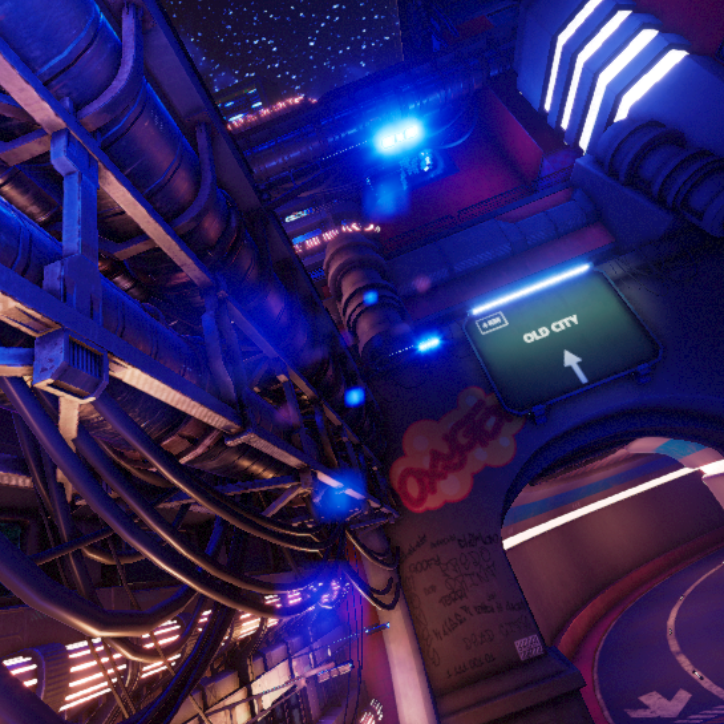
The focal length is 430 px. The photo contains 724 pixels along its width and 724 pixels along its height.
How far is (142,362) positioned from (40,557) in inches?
71.4

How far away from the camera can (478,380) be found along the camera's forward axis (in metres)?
21.1

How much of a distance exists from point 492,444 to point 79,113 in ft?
62.8

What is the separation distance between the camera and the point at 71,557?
4044 mm

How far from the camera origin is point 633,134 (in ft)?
70.9

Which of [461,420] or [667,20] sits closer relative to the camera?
[461,420]

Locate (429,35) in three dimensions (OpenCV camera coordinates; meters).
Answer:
(7.69, -37.02, 46.04)

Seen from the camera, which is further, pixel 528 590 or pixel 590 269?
pixel 528 590

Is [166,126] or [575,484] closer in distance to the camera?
[166,126]

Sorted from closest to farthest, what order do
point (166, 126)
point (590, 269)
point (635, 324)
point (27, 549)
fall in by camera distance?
point (166, 126)
point (27, 549)
point (635, 324)
point (590, 269)

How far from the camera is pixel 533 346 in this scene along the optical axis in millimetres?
20564

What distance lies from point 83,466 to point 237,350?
2.91 meters

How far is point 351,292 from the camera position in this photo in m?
20.3

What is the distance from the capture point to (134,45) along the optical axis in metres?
4.22

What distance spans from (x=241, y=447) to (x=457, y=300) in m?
21.2

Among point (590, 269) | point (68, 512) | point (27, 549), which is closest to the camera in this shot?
point (68, 512)

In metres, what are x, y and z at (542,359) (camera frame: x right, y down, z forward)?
(8.62, -0.19, 20.22)

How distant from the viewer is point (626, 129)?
2170 centimetres

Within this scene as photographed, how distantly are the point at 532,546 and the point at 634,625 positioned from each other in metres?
8.48

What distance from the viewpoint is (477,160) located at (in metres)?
40.4

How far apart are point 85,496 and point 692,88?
32200 millimetres

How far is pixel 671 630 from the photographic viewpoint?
2953 centimetres

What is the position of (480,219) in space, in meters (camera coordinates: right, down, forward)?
(7.73, -9.34, 27.21)
